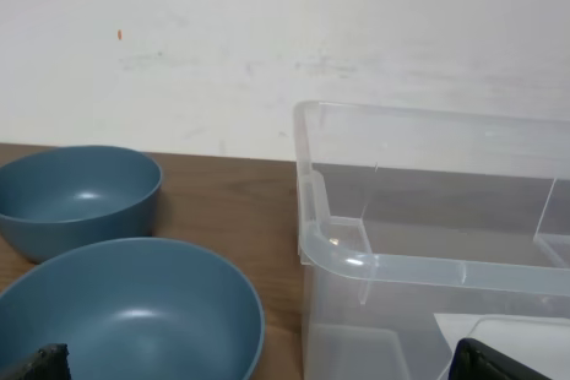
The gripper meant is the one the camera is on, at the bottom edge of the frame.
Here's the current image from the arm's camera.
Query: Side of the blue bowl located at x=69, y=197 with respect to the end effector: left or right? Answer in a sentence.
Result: To line up with the blue bowl located at x=69, y=197, the gripper must shift left.
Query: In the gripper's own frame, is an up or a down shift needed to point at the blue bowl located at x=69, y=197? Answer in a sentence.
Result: In gripper coordinates, the vertical direction toward the blue bowl located at x=69, y=197 is down.
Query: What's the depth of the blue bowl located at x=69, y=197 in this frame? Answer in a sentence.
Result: The blue bowl located at x=69, y=197 has a depth from the camera of 461 millimeters.
